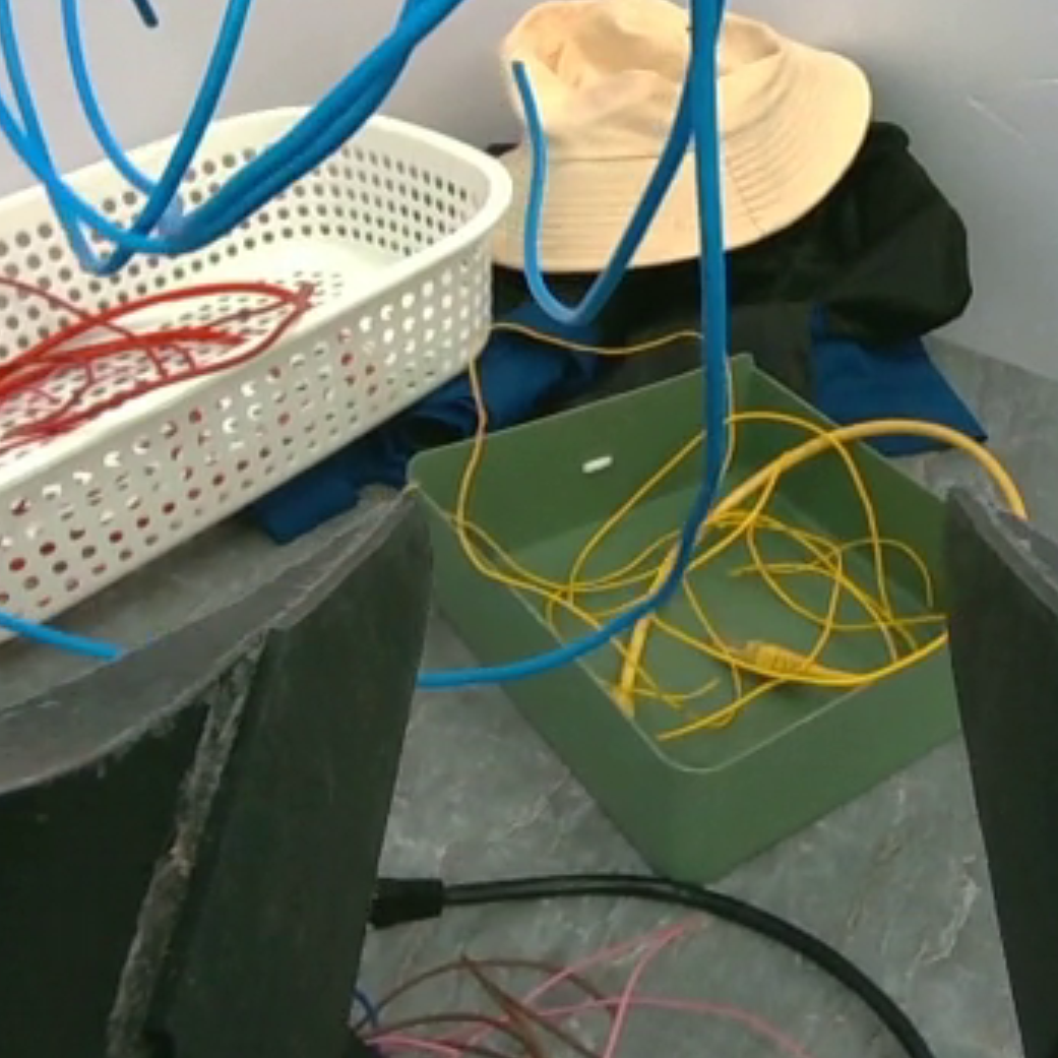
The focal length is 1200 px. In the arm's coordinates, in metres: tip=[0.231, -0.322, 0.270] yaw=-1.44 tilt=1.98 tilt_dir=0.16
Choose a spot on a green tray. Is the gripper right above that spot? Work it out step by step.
Green tray: pixel (705, 800)
Where the gripper would land: below the image
Offset right in the image ≈ 0.015 m
Offset up in the image ≈ 0.151 m
Image right, in the arm's axes = (cos(yaw), sin(yaw)) = (cos(-1.44), sin(-1.44)) = (0.130, -0.991)
Image up, in the arm's axes = (-sin(yaw), cos(yaw)) = (0.991, 0.130)
Move = offset right × image right + offset up × image up = 0.015 × (0.130, -0.991) + 0.151 × (0.991, 0.130) = (0.152, 0.005) m
Target = tip + move = (0.231, -0.322) + (0.152, 0.005) = (0.383, -0.317) m
Length of the move = √(0.152² + 0.005²) = 0.152 m
Lined up (within 0.02 m)? 0.152 ≥ 0.02, so no
